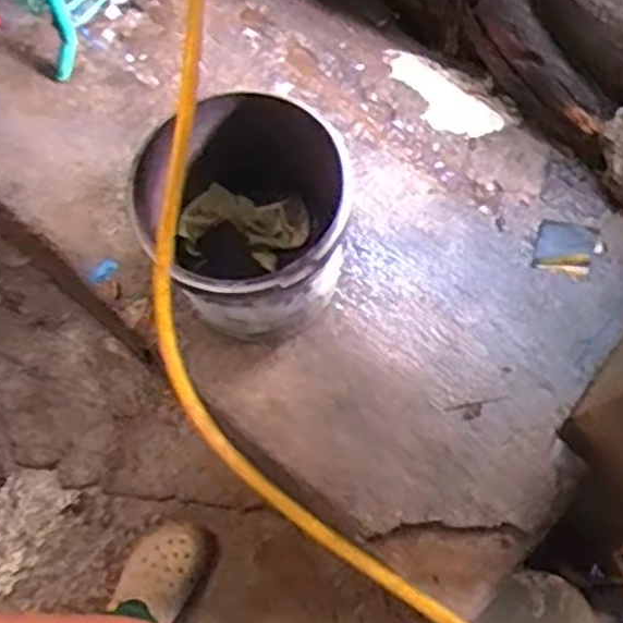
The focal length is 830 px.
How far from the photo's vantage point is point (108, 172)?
44.76 inches

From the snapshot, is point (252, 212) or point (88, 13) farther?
point (88, 13)

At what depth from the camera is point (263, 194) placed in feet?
3.354

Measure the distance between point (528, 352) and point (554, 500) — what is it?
17.5 centimetres

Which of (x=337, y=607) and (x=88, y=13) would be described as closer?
(x=88, y=13)

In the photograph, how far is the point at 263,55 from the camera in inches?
46.60

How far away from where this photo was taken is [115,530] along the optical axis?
153.2cm

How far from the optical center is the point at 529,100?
1071 millimetres

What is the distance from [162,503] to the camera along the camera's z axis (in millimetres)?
1520

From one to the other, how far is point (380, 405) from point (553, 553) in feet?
1.699

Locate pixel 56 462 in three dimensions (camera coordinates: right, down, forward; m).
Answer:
(-0.468, 0.274, 1.575)

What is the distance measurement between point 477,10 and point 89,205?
1.866 ft

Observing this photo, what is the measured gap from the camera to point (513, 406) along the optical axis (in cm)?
100.8

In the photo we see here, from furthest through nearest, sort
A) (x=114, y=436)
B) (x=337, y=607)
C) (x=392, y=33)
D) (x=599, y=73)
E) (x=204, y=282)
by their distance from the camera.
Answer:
(x=114, y=436)
(x=337, y=607)
(x=392, y=33)
(x=599, y=73)
(x=204, y=282)

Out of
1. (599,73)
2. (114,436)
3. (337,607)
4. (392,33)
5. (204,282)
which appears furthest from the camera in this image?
(114,436)

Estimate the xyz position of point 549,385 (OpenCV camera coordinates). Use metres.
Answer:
(0.289, 0.089, 1.014)

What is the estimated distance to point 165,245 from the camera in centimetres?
73.6

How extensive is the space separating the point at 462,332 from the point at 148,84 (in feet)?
1.836

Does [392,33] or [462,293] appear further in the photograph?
[392,33]

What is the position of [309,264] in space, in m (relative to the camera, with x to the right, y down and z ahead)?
(-0.002, -0.048, 0.831)

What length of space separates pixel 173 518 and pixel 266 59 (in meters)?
0.796

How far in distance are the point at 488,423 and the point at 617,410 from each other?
16.5 centimetres

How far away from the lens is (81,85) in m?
1.194
